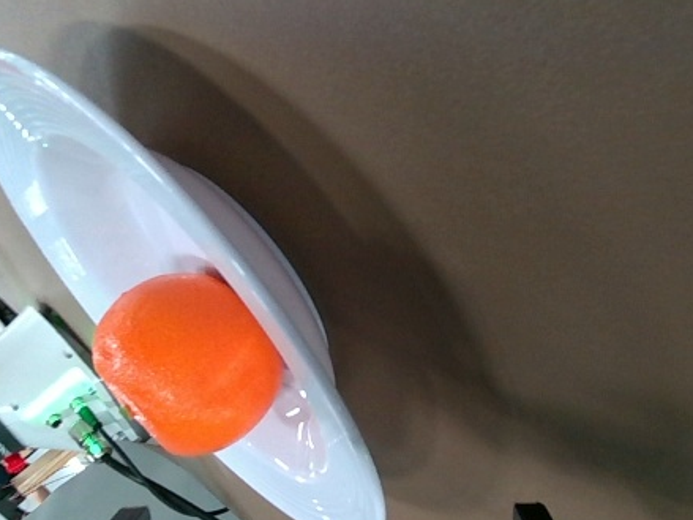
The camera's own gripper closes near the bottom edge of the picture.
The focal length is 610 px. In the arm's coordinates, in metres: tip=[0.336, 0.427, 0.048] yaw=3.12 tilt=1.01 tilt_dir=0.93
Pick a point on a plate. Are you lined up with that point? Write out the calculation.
Plate: pixel (56, 146)
Spot straight below the gripper: (365, 479)
Error right in the picture: about -0.156 m
Error up in the picture: about 0.031 m
Picture right, in the arm's axes = (cos(yaw), sin(yaw)) = (cos(3.12), sin(3.12)) = (-1.000, 0.022)
Picture up, in the arm's axes = (-sin(yaw), cos(yaw)) = (-0.022, -1.000)
Move = error right * picture right + error up * picture up = -0.156 * (-1.000, 0.022) + 0.031 * (-0.022, -1.000) = (0.155, -0.034) m
Goal = tip + move = (0.336, 0.427) + (0.155, -0.034) = (0.491, 0.393) m
Distance to move = sqrt(0.155^2 + (-0.034)^2) = 0.159 m
Lined up (within 0.02 m)? 0.159 >= 0.02, so no
